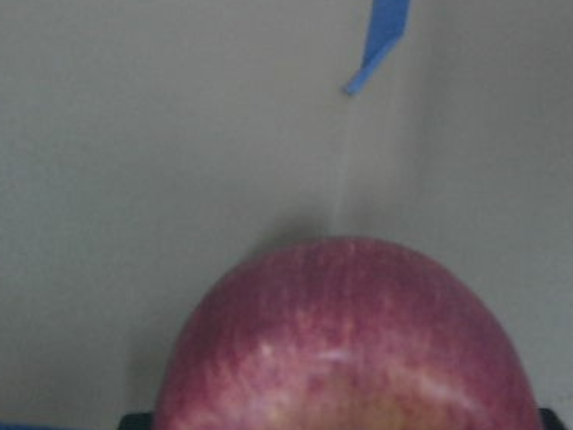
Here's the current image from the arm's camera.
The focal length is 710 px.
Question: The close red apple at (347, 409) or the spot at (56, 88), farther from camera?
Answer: The spot at (56, 88) is more distant.

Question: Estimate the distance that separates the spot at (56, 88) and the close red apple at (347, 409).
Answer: Straight line: 0.103 metres.

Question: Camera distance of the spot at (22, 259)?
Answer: That's 0.174 metres.

